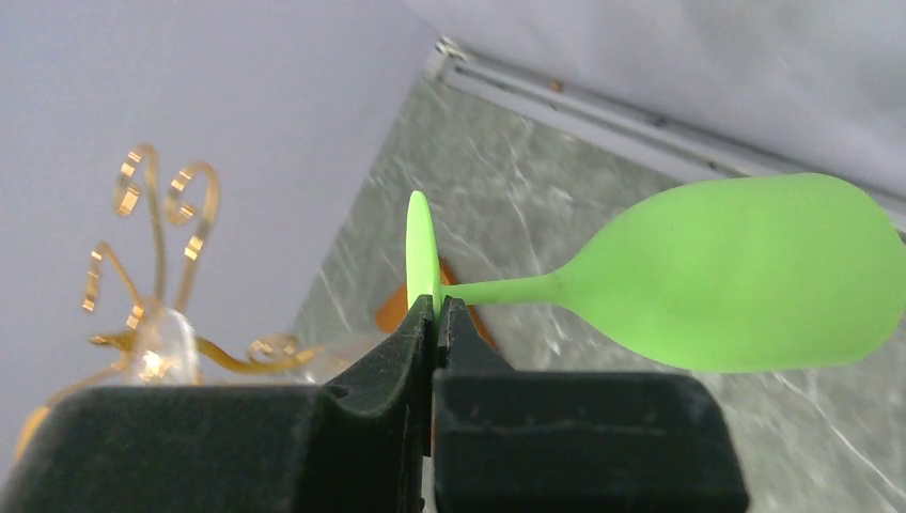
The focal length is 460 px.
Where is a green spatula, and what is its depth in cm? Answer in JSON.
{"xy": [740, 277], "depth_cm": 15.0}
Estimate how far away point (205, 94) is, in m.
0.502
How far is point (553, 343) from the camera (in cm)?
46.6
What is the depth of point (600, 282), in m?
0.167
